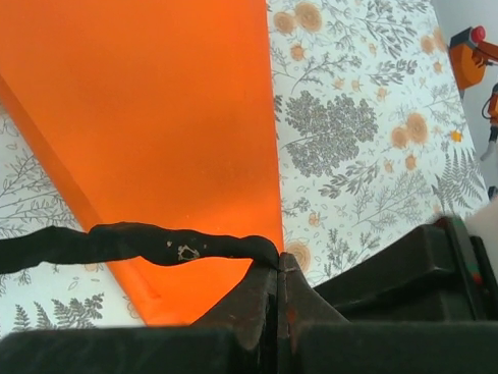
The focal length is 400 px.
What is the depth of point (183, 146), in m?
0.360
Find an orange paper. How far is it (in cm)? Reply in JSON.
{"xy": [127, 68], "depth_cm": 33.2}
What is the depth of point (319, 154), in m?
0.489
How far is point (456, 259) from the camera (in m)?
0.155
